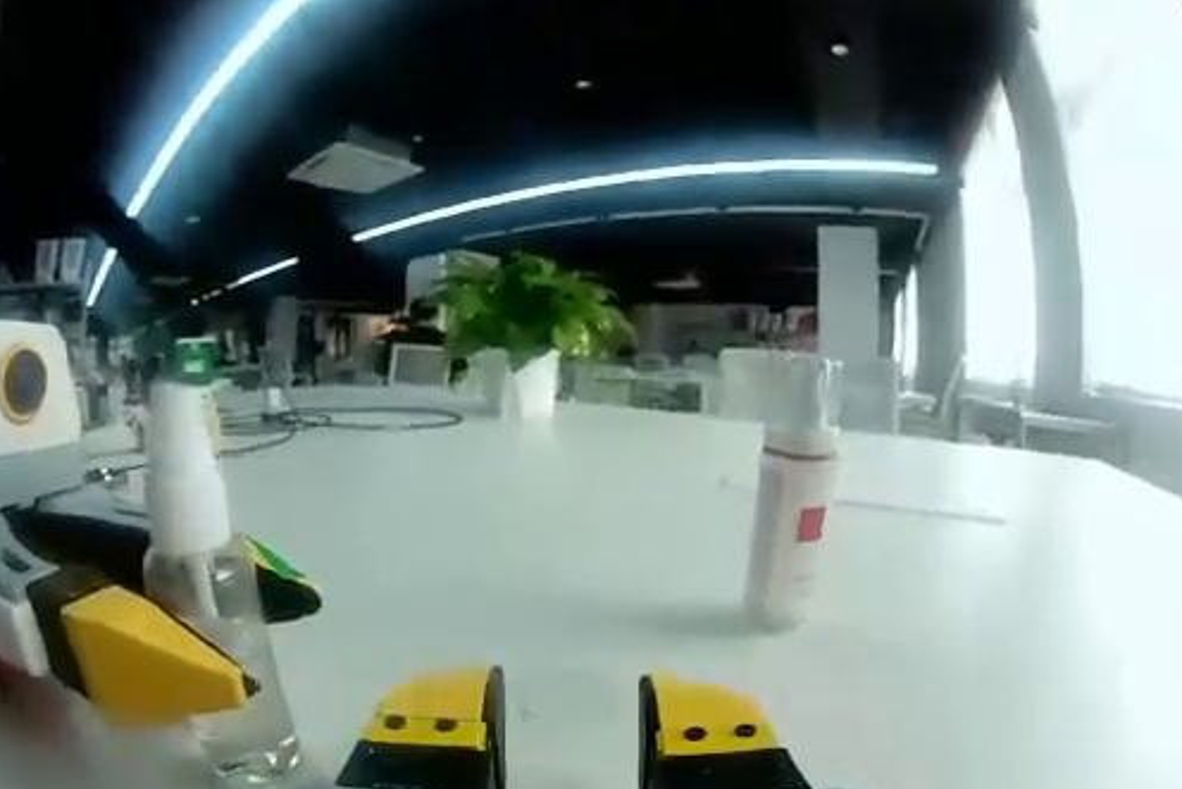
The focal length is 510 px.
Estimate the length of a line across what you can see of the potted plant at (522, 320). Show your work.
Physical size ≈ 25.5 cm
Endpoints: (473, 367), (573, 273)
Size in the image = √((573 − 473)² + (367 − 273)²) = 137 px
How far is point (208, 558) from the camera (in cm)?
9.2
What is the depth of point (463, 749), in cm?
6.8
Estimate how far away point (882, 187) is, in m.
3.250
